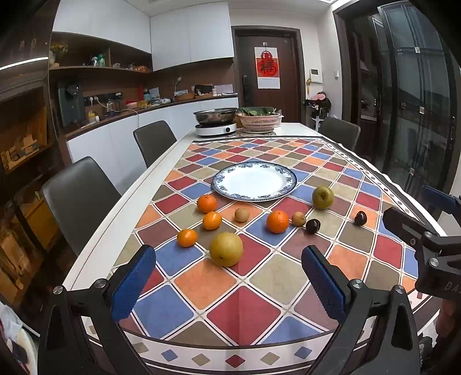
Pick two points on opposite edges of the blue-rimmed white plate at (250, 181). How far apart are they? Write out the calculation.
Real size ≈ 21.6 cm
Edge pixels: (212, 182), (296, 180)
Apparent size = sqrt((296 - 212)^2 + (182 - 180)^2) = 84 px
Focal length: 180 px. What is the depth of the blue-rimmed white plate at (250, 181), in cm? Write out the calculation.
Depth = focal length * real size / apparent size = 180 * 21.6 / 84 = 46.3 cm
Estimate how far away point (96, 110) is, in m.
1.144
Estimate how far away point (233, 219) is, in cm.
34.2
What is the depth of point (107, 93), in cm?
125.3
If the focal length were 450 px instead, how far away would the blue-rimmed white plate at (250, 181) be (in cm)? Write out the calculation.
Depth = focal length * real size / apparent size = 450 * 21.6 / 84 = 115.7 cm
